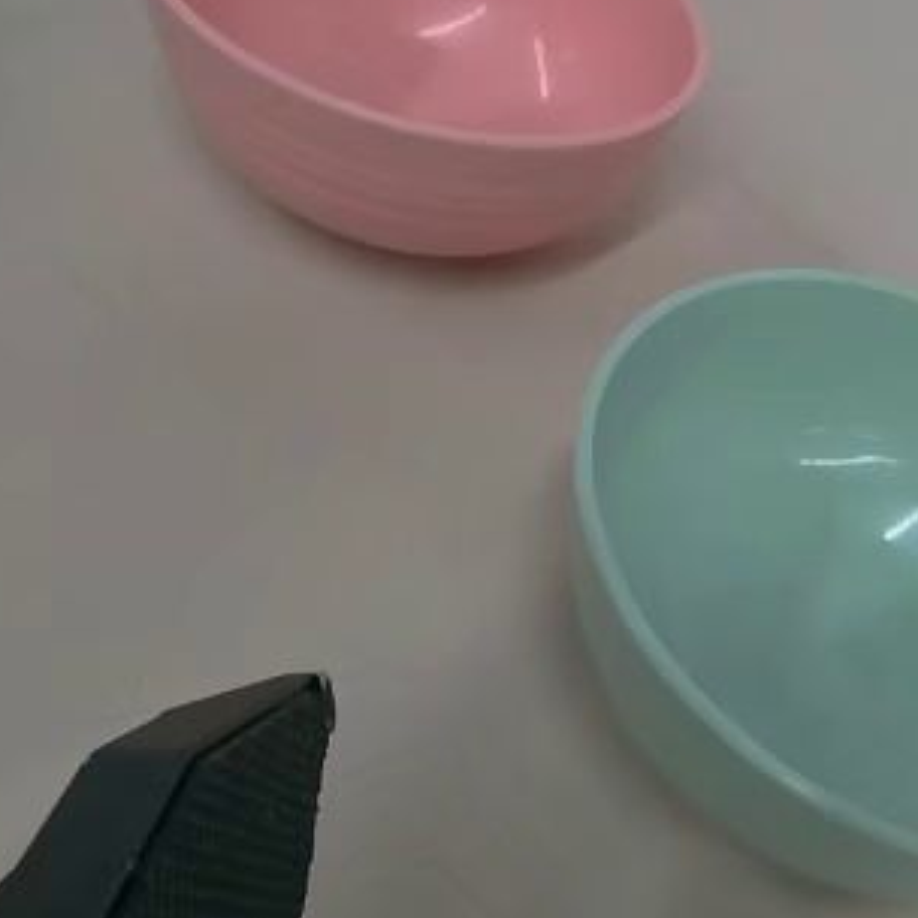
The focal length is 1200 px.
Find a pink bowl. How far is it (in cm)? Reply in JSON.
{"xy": [427, 49], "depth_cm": 32.5}
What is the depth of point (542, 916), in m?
0.20
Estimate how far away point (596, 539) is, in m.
0.19
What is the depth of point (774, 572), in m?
0.26
